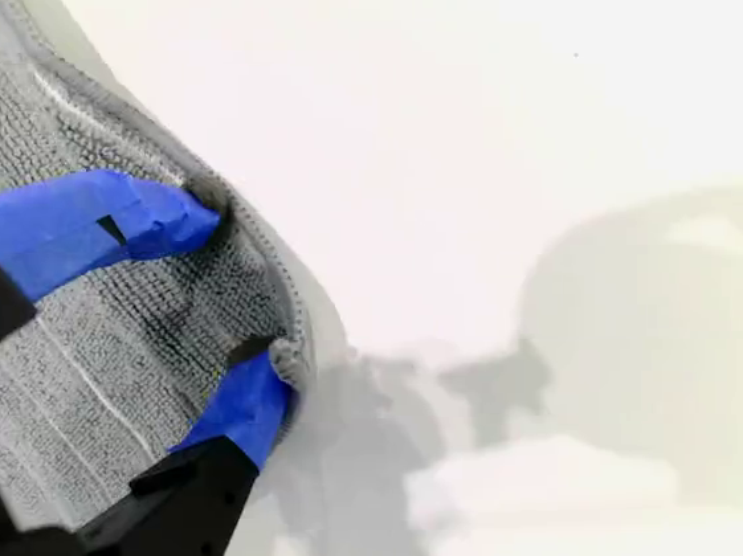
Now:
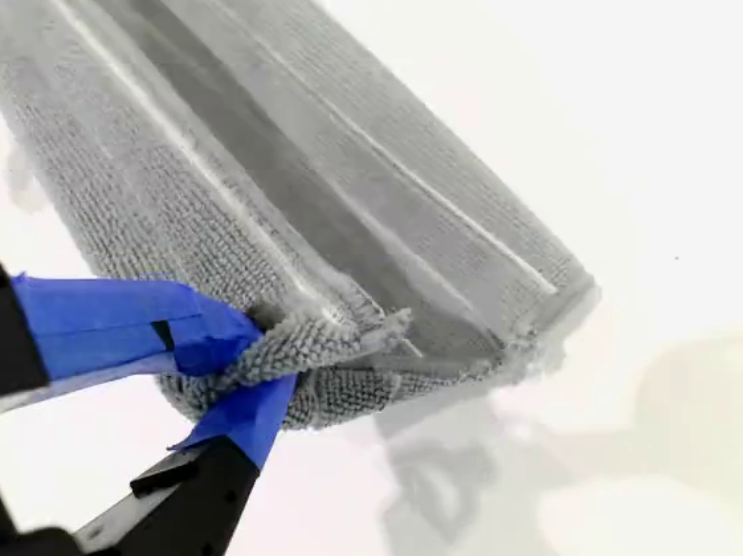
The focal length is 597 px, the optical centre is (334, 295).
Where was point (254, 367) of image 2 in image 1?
moved
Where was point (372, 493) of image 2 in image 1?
out of view
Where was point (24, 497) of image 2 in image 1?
out of view
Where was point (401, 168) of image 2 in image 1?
hidden
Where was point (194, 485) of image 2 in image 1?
on the gripper
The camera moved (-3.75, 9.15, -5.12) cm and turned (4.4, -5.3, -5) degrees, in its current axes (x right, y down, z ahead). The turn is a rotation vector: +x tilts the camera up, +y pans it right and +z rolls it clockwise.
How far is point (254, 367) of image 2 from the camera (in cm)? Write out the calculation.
In image 1: it moved, so can't triangulate
Depth by eye ≈ 13.2 cm
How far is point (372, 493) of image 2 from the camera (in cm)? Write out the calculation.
In image 1: out of view, so can't triangulate
Depth by eye ≈ 24.0 cm
